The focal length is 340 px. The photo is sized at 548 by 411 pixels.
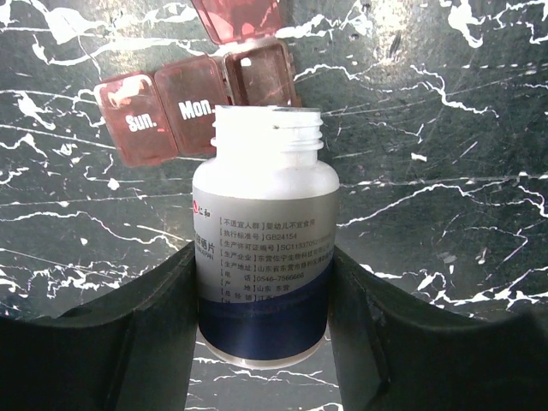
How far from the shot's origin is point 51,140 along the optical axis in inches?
7.08

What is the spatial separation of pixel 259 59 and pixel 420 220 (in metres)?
0.122

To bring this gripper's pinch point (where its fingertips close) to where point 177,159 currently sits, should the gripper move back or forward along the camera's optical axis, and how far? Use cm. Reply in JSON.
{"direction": "forward", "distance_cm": 3.1}

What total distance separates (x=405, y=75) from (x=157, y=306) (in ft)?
0.470

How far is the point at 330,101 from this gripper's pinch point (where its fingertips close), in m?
0.078

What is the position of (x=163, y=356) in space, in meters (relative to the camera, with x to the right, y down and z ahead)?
(-0.028, 0.039, 0.088)

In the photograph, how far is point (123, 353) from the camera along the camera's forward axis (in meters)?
0.064

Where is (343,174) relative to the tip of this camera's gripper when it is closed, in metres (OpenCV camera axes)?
(0.042, -0.036, 0.029)

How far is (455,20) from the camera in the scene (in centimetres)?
14.2

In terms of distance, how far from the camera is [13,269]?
0.225 meters

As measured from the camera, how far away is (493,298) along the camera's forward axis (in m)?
0.210

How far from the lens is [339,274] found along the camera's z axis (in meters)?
0.113

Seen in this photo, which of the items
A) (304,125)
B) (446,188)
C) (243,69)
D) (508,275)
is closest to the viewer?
(304,125)

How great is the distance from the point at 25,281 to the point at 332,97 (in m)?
0.235

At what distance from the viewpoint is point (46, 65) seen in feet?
0.530

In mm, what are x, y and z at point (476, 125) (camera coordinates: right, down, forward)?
(102, -40, 162)

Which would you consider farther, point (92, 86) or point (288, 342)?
point (92, 86)

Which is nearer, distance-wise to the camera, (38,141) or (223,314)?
(223,314)

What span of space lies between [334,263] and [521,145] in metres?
0.122

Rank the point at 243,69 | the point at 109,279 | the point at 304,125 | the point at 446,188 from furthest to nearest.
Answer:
the point at 109,279 → the point at 446,188 → the point at 243,69 → the point at 304,125

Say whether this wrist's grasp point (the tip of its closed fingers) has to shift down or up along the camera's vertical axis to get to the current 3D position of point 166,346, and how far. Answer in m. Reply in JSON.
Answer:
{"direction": "down", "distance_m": 0.019}

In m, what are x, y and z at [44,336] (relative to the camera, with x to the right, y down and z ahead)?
(-0.030, 0.017, 0.045)

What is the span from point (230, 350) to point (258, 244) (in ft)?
0.136

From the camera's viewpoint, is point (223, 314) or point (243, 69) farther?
point (243, 69)

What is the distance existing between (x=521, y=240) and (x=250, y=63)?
17.9 centimetres

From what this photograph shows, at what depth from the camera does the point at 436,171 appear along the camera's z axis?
0.570 feet

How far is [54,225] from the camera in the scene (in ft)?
0.676
